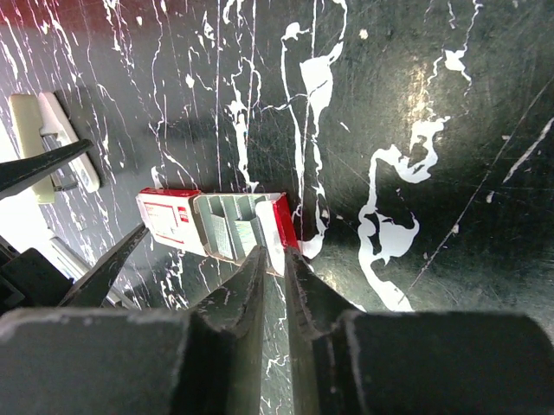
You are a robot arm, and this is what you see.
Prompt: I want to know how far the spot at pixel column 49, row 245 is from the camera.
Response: 0.719 meters

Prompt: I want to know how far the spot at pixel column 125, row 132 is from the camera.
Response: 0.246 meters

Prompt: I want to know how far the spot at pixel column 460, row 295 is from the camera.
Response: 0.113 meters

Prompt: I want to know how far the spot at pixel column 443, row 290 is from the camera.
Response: 0.116 meters

